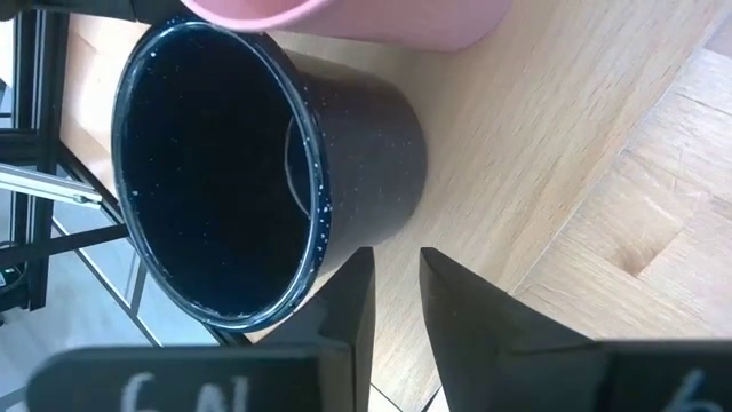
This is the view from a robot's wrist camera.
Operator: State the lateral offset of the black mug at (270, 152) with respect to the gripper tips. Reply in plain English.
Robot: Around 5.9 cm to the left.
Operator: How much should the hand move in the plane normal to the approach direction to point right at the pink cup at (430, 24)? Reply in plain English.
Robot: Shift 1.0 cm to the right and 6.8 cm up.
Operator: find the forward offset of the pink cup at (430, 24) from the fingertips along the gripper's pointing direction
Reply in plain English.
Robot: About 3.5 cm.
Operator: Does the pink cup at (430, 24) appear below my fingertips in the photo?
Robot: No.
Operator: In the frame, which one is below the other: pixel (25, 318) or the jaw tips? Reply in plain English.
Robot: In the frame, pixel (25, 318) is below the jaw tips.
